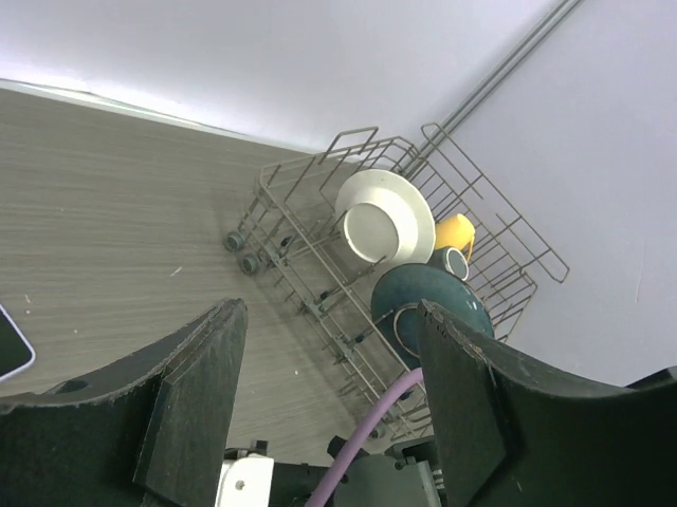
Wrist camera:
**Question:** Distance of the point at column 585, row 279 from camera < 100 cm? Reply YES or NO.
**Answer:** YES

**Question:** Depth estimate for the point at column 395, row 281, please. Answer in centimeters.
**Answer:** approx. 65.3 cm

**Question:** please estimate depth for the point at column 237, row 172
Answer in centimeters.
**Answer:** approx. 81.5 cm

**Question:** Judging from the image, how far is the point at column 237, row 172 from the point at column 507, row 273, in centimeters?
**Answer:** approx. 64.7 cm

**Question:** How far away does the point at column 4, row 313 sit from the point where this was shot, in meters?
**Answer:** approx. 0.465 m

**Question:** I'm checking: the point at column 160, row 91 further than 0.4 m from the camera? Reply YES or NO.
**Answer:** YES

